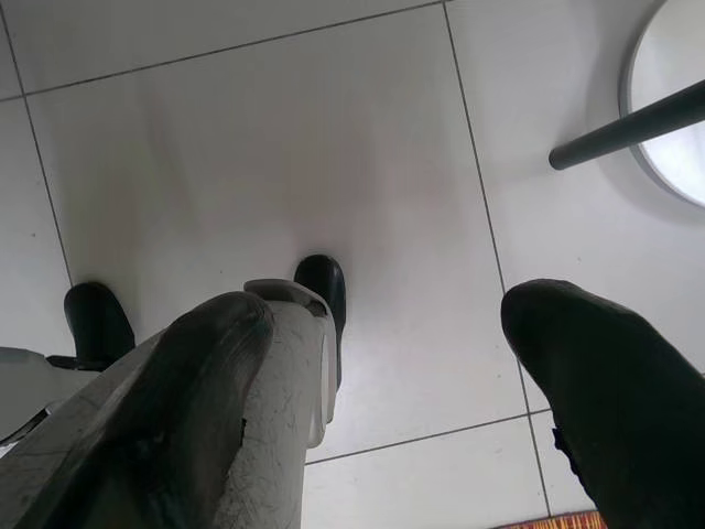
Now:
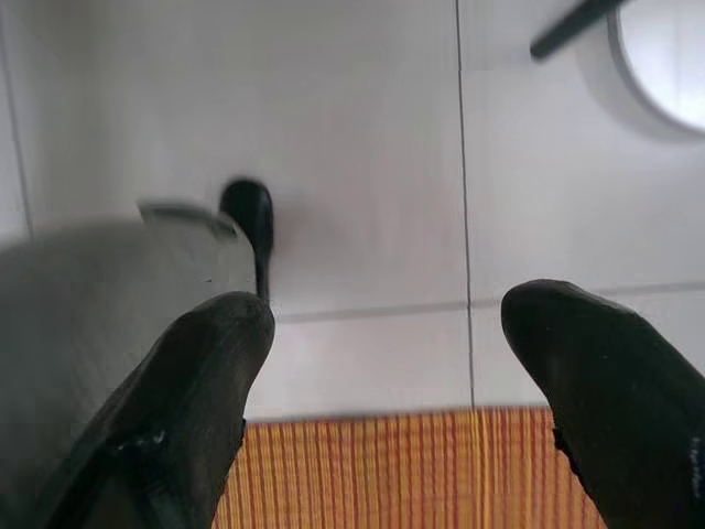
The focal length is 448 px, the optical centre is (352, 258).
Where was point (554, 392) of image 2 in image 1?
on the gripper
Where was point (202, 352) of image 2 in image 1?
on the gripper
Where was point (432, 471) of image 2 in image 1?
out of view
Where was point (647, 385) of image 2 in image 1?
on the gripper
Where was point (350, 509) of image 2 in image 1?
out of view
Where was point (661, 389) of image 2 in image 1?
on the gripper
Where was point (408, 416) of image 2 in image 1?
out of view
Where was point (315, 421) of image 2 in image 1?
out of view
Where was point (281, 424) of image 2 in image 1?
out of view
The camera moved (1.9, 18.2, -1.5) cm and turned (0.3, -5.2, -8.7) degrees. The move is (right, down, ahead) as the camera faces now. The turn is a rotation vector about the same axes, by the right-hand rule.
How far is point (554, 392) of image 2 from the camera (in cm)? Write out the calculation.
In image 1: it moves with the camera, so can't triangulate
Depth by eye ≈ 8.3 cm
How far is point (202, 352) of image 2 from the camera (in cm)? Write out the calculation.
In image 1: it moves with the camera, so can't triangulate
Depth by eye ≈ 7.0 cm
